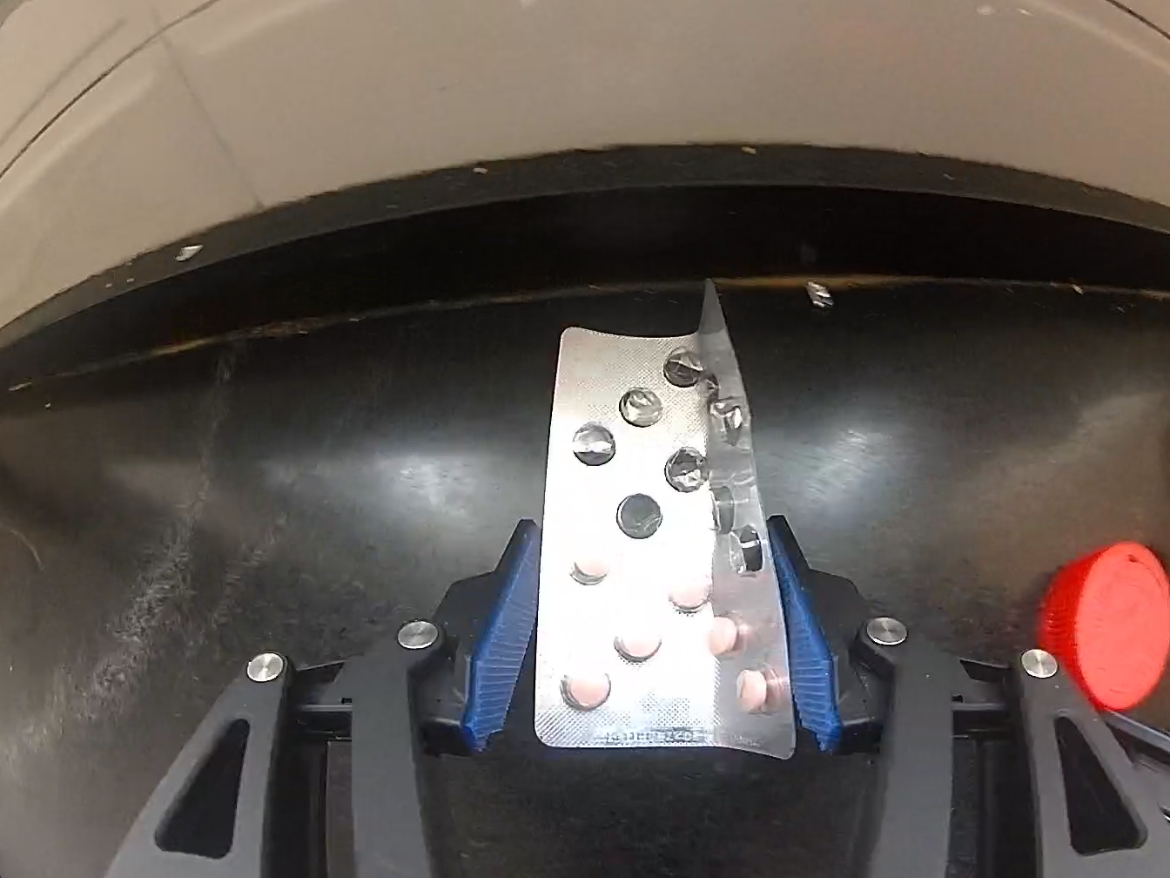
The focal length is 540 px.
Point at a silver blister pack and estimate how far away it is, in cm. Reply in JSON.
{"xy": [661, 622], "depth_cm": 11.8}
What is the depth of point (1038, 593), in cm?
12.1
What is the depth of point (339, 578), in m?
0.13
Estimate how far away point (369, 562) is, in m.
0.13
